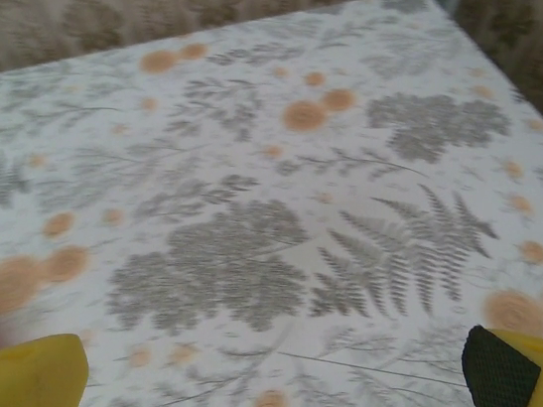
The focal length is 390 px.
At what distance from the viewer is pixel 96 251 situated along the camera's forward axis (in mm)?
304

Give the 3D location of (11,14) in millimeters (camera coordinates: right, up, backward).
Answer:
(-270, 196, -398)

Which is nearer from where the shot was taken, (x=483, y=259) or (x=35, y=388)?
(x=35, y=388)

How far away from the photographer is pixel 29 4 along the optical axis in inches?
15.55

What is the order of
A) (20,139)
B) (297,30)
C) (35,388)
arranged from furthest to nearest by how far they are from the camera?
1. (297,30)
2. (20,139)
3. (35,388)

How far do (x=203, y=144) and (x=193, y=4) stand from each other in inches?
7.66

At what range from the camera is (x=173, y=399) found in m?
0.24

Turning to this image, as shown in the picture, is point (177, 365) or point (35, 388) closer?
point (35, 388)

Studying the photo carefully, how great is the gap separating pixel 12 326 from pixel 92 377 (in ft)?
0.25

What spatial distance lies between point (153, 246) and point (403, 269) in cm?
19.2

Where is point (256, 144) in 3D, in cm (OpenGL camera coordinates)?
(-1.4, 5.4, -35.6)

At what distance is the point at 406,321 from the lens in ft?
0.87

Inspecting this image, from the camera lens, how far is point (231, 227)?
0.31 m

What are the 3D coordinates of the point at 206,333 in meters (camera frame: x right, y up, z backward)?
(-0.044, -0.089, -0.266)

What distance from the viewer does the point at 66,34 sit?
0.43 m

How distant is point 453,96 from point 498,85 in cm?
5.1

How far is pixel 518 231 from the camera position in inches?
11.72

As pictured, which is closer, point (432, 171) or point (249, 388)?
point (249, 388)

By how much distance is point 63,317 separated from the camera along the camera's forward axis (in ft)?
0.91

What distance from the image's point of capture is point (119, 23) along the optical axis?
1.427 ft

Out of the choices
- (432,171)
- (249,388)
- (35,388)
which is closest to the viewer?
(35,388)

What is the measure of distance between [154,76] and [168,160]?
0.389 feet

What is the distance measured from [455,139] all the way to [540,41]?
0.514 ft
